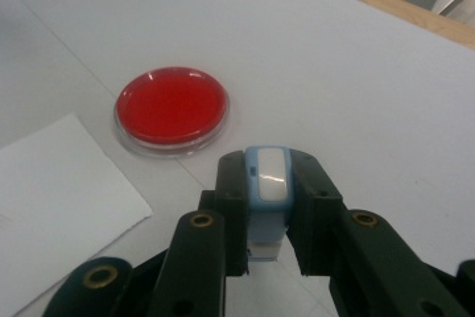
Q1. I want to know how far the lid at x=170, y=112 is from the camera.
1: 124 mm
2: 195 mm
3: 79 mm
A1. 2: 195 mm

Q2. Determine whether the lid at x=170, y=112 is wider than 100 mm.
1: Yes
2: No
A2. 2: No

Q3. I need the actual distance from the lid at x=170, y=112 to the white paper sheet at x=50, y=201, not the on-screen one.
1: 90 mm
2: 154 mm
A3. 1: 90 mm

